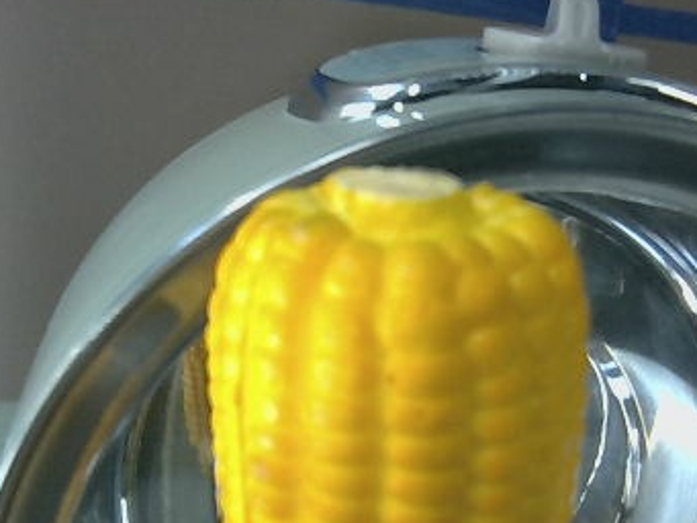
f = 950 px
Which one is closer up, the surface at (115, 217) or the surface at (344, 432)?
surface at (344, 432)

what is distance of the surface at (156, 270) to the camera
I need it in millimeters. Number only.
176

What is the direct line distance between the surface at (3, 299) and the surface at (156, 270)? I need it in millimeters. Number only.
151

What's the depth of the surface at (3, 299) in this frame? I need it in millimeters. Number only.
305

